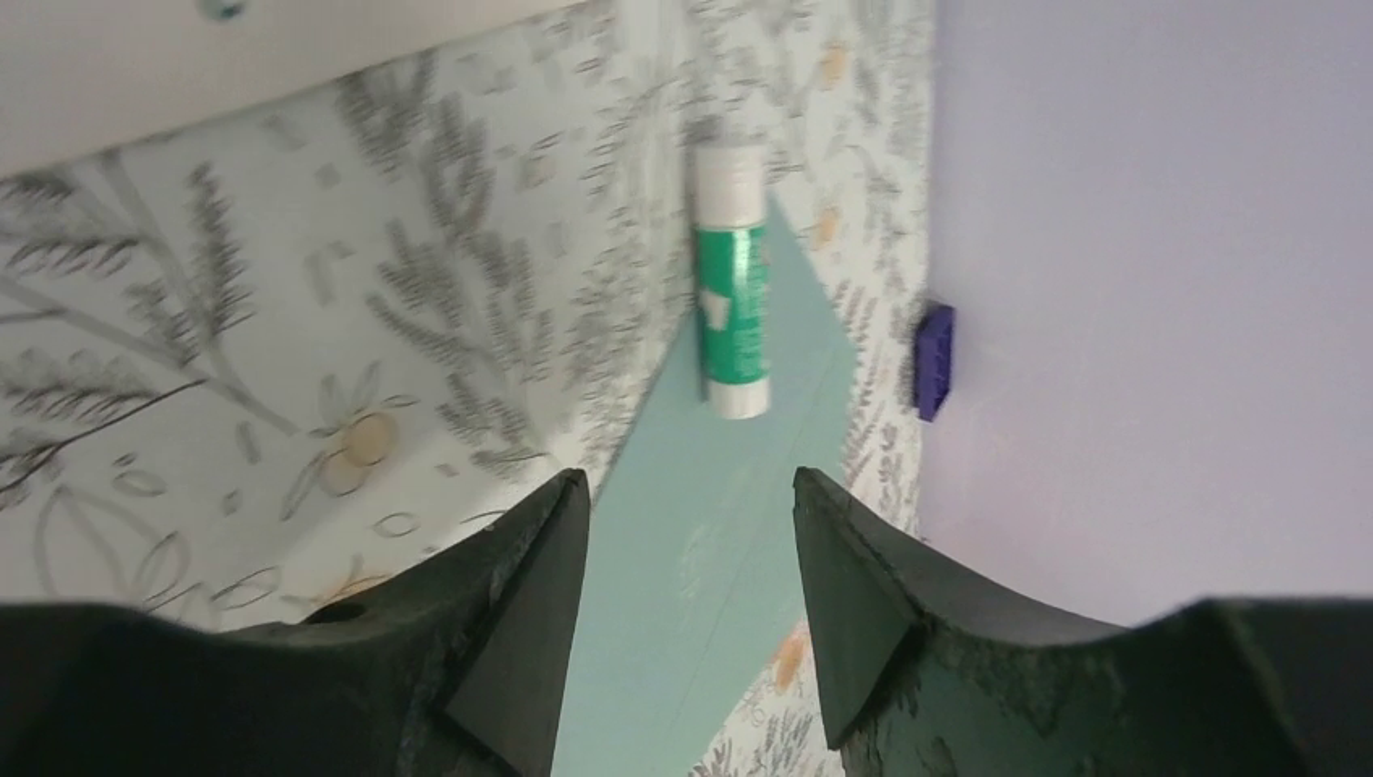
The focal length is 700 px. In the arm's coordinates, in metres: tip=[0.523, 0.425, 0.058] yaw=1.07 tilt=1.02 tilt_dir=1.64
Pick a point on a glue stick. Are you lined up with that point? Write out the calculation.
Glue stick: at (731, 206)
Spot straight below the gripper: (540, 427)
Offset right in the picture ~ 0.063 m
Offset up in the picture ~ 0.048 m
Picture right, in the arm's axes = (cos(yaw), sin(yaw)) = (cos(1.07), sin(1.07)) = (0.480, 0.877)
Picture up, in the arm's axes = (-sin(yaw), cos(yaw)) = (-0.877, 0.480)
Move = offset right * picture right + offset up * picture up = 0.063 * (0.480, 0.877) + 0.048 * (-0.877, 0.480) = (-0.012, 0.078) m
New position = tip + move = (0.523, 0.425) + (-0.012, 0.078) = (0.511, 0.503) m
Length of the move = sqrt((-0.012)**2 + 0.078**2) = 0.079 m
Lined up (within 0.02 m)? 0.079 >= 0.02, so no
